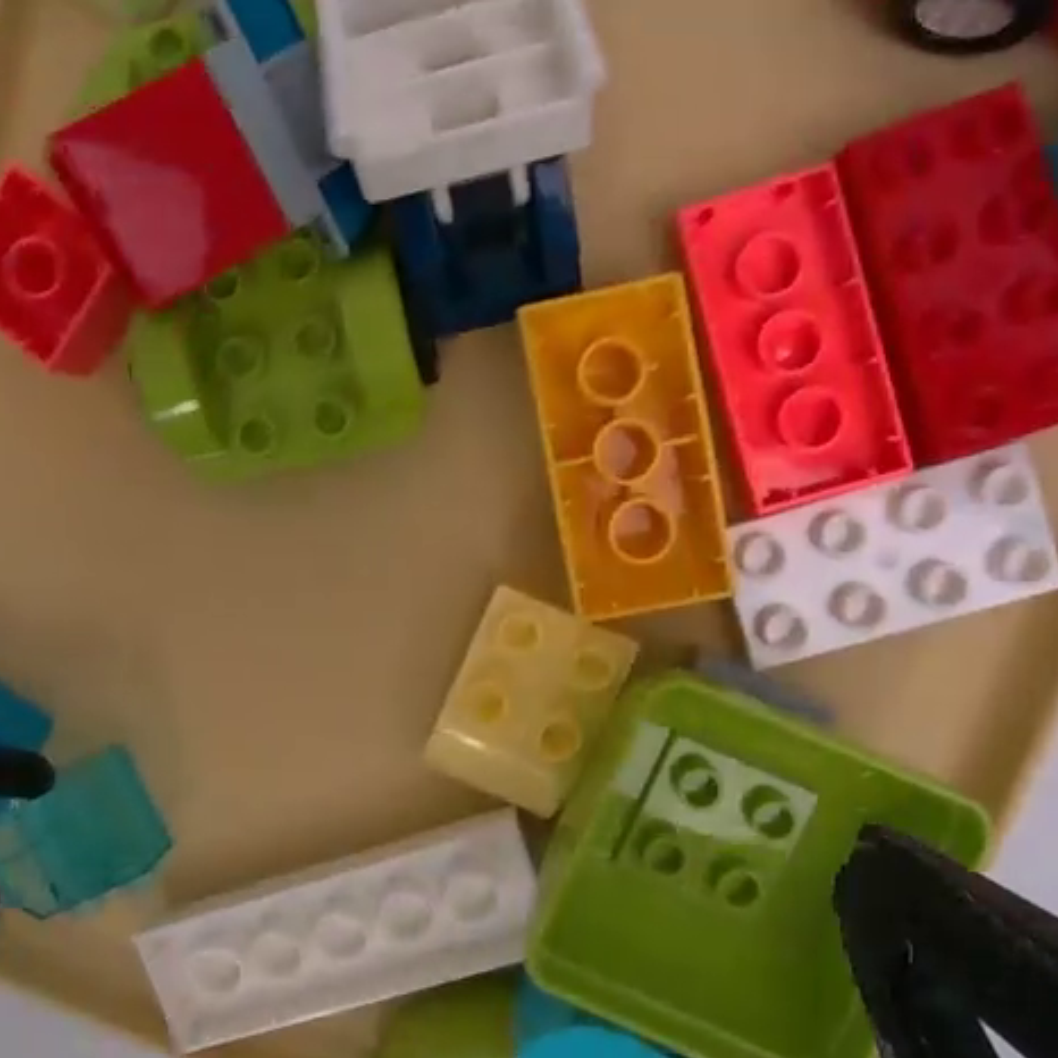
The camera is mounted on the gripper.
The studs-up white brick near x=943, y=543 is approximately 3 centimeters in width.
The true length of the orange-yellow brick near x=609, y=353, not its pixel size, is 6 centimeters.
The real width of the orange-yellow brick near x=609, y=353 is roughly 3 centimeters.
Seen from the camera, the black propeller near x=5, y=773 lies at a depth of 20 centimeters.
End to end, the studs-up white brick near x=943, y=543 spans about 6 centimeters.
